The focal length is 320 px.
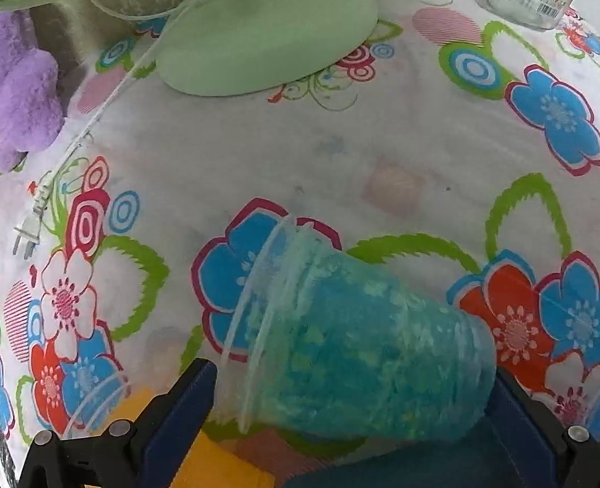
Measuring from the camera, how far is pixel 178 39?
0.184 m

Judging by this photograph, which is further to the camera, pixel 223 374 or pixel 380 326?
pixel 223 374

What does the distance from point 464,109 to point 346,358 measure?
0.161m

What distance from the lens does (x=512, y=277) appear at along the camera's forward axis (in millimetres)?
131

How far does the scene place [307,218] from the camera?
0.507 feet

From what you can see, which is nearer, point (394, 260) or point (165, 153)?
point (394, 260)

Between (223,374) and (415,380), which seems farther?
(223,374)

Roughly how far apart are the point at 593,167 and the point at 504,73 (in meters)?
0.089

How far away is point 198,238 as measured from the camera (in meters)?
0.162

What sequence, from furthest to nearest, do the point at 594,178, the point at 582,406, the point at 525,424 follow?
the point at 594,178
the point at 582,406
the point at 525,424

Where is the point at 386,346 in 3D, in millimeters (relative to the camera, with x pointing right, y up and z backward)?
(23, -28, -81)

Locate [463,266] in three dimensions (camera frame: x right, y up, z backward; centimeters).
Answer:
(7.8, -1.0, -13.7)

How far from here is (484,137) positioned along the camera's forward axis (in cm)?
15.2

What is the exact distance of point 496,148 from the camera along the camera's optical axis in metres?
0.149

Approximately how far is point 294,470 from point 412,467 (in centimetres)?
6.4

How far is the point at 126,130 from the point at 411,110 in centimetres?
19.2

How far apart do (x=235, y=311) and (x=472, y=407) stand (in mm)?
110

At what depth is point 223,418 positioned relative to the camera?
0.448ft

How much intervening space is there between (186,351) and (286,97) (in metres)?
0.152

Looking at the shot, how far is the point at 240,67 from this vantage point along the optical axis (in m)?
0.176

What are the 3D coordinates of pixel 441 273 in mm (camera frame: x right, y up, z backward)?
(67, -13, -138)

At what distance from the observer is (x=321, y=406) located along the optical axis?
0.267 ft

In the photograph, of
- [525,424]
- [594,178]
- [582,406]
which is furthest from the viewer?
[594,178]
